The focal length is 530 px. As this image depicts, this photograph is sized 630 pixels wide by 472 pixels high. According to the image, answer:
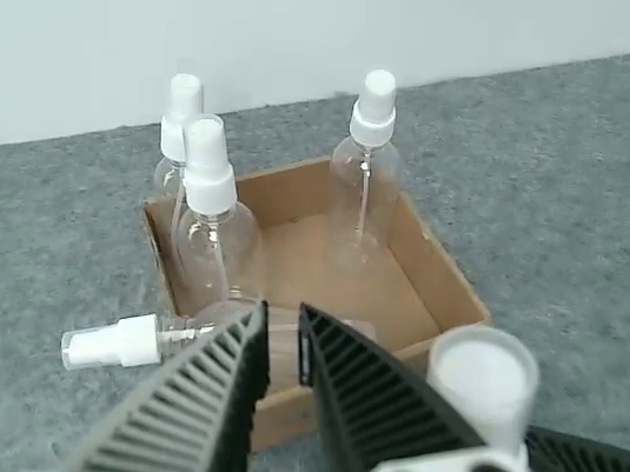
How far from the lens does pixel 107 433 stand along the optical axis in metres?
0.087

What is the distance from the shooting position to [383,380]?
0.335ft

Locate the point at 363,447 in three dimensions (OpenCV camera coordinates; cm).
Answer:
(0.8, 3.4, 8.7)

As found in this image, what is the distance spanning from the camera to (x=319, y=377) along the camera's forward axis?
0.364 feet

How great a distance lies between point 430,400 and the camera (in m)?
0.096

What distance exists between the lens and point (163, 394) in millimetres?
96

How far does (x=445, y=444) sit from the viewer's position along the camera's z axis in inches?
3.42

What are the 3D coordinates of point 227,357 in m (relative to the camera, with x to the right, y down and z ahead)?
(-0.018, 0.025, 0.109)

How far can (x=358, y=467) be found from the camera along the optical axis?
0.273 feet

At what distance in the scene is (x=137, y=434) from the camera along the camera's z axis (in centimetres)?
8.6

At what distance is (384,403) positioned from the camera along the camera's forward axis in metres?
0.097

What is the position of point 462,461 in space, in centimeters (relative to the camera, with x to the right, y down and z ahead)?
(2.1, 3.2, 7.6)
